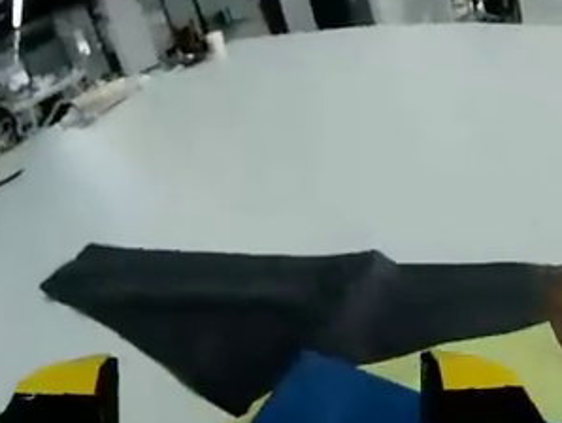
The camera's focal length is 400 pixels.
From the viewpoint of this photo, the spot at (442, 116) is 18in away.
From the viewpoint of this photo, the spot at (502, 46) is 25in away.
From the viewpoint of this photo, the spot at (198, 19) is 202in away.
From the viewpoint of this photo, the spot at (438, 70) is 23in away.
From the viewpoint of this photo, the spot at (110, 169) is 25in away.
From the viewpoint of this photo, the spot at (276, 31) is 131in away.
